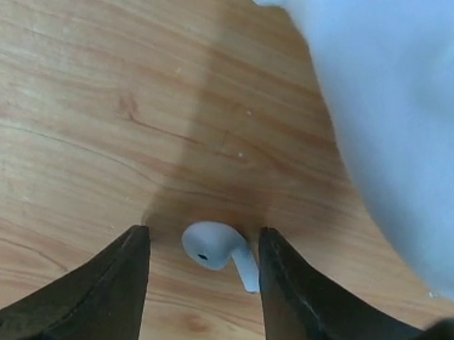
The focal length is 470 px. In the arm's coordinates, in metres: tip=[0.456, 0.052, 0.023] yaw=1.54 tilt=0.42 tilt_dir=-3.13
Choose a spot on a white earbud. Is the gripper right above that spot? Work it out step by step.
White earbud: at (211, 242)
Where the gripper would land: (203, 238)
Offset right in the image ≈ 0.003 m
Offset up in the image ≈ -0.001 m
Image right, in the arm's axes = (cos(yaw), sin(yaw)) = (cos(1.54), sin(1.54)) = (0.031, 1.000)
Image up, in the arm's axes = (-sin(yaw), cos(yaw)) = (-1.000, 0.031)
Move = offset right × image right + offset up × image up = 0.003 × (0.031, 1.000) + (-0.001) × (-1.000, 0.031) = (0.001, 0.003) m
New position = tip + move = (0.456, 0.052) + (0.001, 0.003) = (0.457, 0.055) m
Distance to move = √(0.001² + 0.003²) = 0.003 m
Lined up (within 0.02 m)? 0.003 < 0.02, so yes
